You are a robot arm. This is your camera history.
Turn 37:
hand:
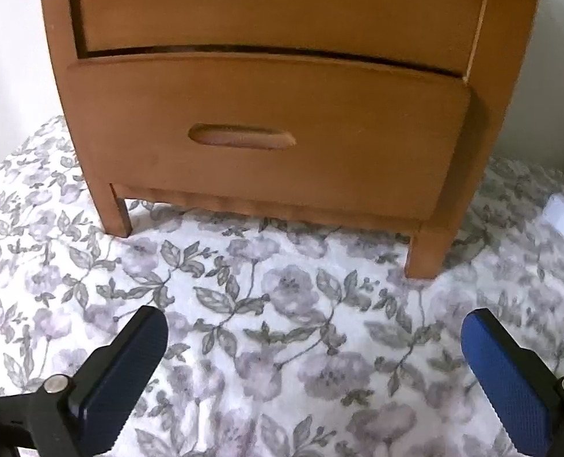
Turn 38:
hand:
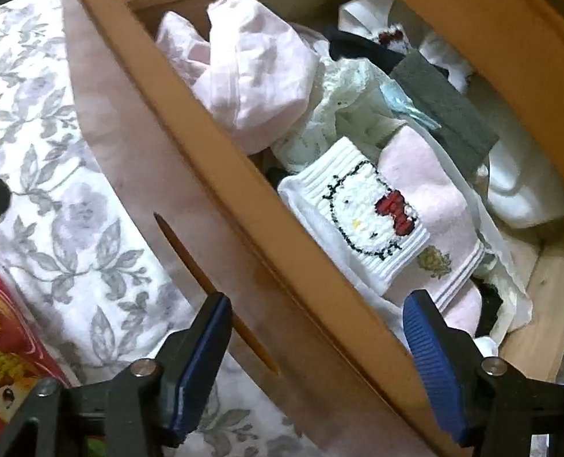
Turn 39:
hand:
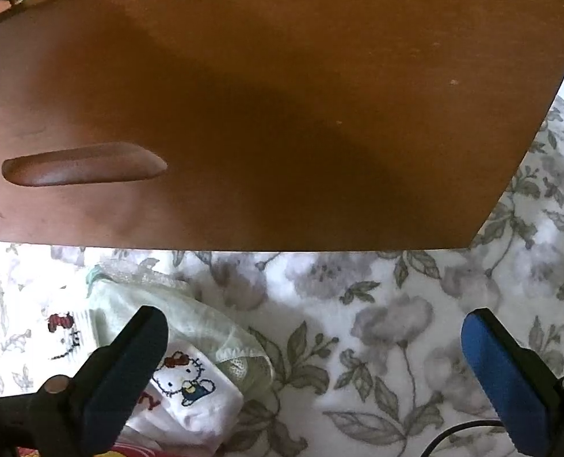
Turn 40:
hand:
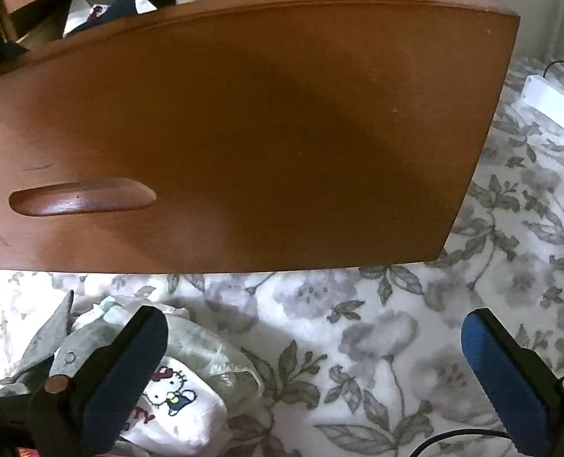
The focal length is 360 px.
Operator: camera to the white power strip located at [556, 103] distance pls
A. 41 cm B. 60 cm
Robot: A.
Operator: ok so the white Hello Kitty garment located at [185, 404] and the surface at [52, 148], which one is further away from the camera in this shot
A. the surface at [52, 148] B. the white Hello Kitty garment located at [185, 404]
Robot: B.
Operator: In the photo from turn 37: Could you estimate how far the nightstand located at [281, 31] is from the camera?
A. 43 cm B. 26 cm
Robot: B.
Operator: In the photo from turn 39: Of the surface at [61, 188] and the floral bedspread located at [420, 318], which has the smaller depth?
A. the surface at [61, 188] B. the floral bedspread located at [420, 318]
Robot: A.
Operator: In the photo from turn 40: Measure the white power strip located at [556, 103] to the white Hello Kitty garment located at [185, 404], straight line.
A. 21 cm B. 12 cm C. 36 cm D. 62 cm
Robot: D.
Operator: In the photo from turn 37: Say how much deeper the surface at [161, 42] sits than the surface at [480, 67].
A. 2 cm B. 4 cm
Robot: B.
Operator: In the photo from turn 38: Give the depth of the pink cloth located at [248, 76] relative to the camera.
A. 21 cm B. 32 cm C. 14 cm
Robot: C.
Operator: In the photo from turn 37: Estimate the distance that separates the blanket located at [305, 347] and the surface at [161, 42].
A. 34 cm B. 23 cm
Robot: A.
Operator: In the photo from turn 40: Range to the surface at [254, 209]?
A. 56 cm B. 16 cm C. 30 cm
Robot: B.
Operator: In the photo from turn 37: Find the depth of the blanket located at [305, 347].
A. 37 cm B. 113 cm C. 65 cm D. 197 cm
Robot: A.
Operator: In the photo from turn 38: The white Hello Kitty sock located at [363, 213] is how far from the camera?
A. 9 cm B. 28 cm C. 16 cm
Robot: C.
